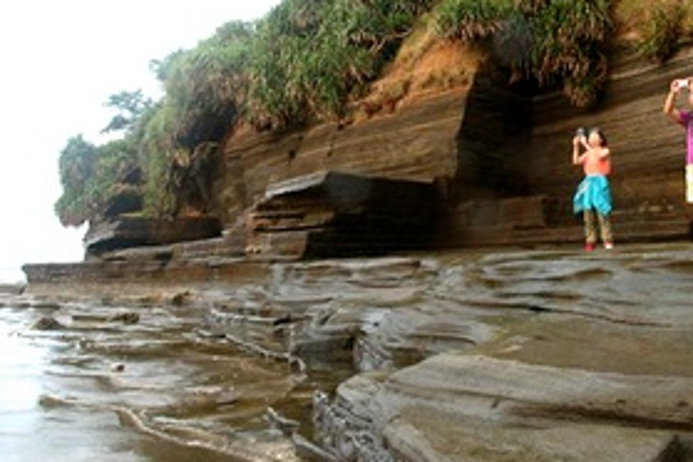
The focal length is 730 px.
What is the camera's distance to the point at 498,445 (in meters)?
2.48

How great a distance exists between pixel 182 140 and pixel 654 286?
1509 centimetres

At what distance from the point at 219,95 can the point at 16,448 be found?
13.4 metres

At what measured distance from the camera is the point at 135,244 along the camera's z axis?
55.7ft

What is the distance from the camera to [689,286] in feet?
13.8

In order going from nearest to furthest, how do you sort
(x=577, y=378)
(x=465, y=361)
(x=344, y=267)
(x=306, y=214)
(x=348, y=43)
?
(x=577, y=378), (x=465, y=361), (x=344, y=267), (x=306, y=214), (x=348, y=43)

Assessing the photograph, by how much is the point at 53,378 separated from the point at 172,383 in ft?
3.53

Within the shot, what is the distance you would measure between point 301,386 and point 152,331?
4.62 meters

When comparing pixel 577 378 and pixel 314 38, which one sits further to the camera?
pixel 314 38

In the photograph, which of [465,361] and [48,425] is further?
[48,425]

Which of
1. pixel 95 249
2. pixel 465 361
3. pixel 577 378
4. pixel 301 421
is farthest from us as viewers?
pixel 95 249

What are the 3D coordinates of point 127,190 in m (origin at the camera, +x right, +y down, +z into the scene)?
(-5.90, -1.18, 21.13)

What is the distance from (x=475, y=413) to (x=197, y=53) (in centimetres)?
1580

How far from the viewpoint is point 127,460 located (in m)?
3.76

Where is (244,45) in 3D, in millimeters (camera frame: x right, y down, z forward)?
(-2166, -4069, 16171)

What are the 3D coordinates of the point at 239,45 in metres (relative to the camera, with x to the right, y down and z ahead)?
(-2.29, -4.10, 16.32)

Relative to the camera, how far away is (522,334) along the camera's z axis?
166 inches

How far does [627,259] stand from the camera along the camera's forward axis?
17.0 ft

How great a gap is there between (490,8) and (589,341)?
7.93 meters

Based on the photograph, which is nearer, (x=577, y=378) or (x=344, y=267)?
(x=577, y=378)

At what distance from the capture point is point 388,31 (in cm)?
1324

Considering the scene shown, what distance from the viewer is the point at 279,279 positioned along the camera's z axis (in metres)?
10.2

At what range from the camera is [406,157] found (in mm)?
11691
